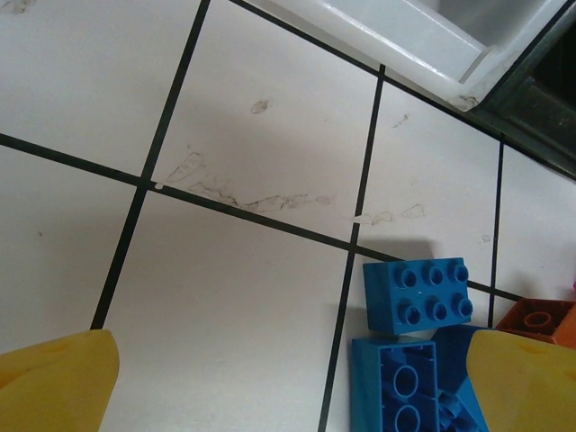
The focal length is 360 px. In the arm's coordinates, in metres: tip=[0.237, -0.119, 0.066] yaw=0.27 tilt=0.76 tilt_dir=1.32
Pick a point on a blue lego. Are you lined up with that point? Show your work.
Blue lego: at (412, 296)
Spot straight below the gripper: (229, 324)
Error right in the image ≈ 0.079 m
Error up in the image ≈ 0.010 m
Image right, in the arm's axes = (cos(yaw), sin(yaw)) = (cos(0.27), sin(0.27)) = (0.964, 0.267)
Image up, in the arm's axes = (-sin(yaw), cos(yaw)) = (-0.267, 0.964)
Move = error right · image right + error up · image up = 0.079 · (0.964, 0.267) + 0.010 · (-0.267, 0.964) = (0.073, 0.031) m
Goal = tip + move = (0.237, -0.119) + (0.073, 0.031) = (0.310, -0.088) m
Distance to move = √(0.073² + 0.031²) = 0.079 m
Lined up (within 0.02 m)? 0.079 ≥ 0.02, so no
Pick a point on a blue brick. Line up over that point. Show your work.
Blue brick: at (461, 414)
Spot straight below the gripper: (229, 324)
Error right in the image ≈ 0.095 m
Error up in the image ≈ -0.040 m
Image right, in the arm's axes = (cos(yaw), sin(yaw)) = (cos(0.27), sin(0.27)) = (0.964, 0.267)
Image up, in the arm's axes = (-sin(yaw), cos(yaw)) = (-0.267, 0.964)
Move = error right · image right + error up · image up = 0.095 · (0.964, 0.267) + (-0.040) · (-0.267, 0.964) = (0.102, -0.013) m
Goal = tip + move = (0.237, -0.119) + (0.102, -0.013) = (0.339, -0.132) m
Distance to move = √(0.102² + (-0.013)²) = 0.103 m
Lined up before moving (within 0.02 m)? 0.103 ≥ 0.02, so no
